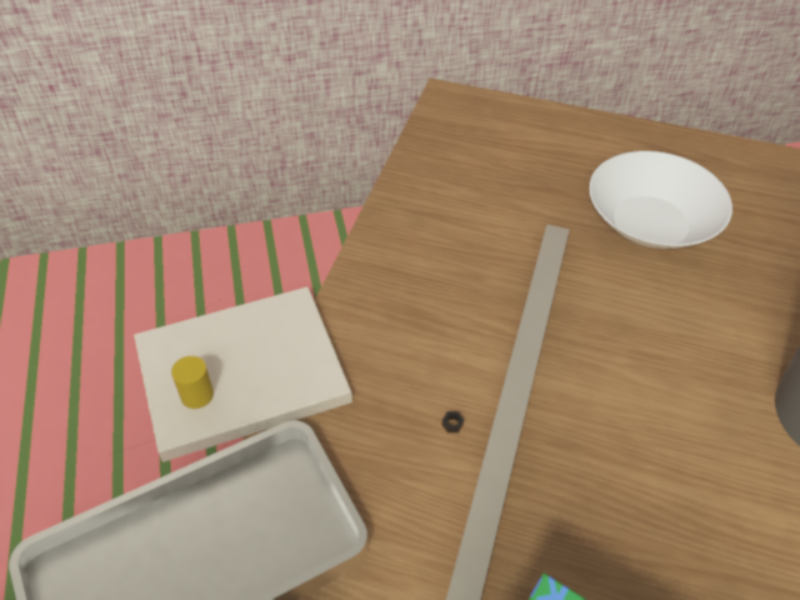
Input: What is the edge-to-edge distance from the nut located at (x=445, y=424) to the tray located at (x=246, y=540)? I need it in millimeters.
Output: 60
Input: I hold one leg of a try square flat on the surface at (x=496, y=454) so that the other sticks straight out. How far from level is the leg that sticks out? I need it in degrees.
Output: 90
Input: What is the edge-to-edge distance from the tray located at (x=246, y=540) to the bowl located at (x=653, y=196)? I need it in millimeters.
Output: 210
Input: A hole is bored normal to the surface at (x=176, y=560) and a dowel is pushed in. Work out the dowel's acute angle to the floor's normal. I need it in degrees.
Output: 0
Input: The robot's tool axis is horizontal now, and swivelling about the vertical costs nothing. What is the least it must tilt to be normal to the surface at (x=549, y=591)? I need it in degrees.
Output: 90
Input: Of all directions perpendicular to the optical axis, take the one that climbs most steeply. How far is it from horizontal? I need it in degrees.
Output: 40
